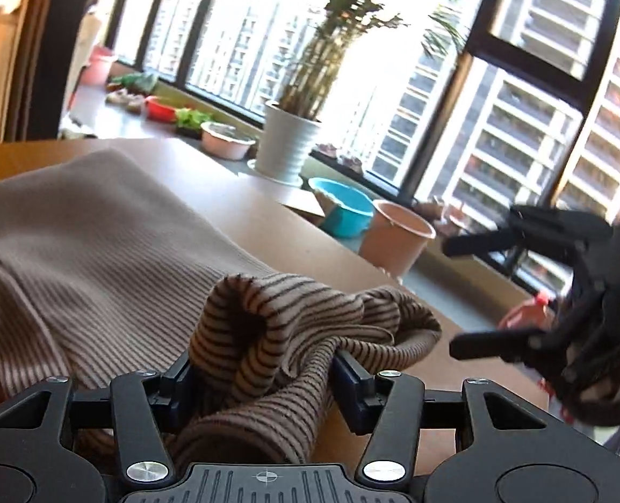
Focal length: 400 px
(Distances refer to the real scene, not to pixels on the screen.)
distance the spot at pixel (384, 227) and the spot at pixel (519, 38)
1.29m.
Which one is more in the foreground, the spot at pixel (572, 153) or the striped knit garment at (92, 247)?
The striped knit garment at (92, 247).
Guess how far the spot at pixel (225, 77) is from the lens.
2.79m.
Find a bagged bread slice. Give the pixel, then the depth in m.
No bagged bread slice in this image.
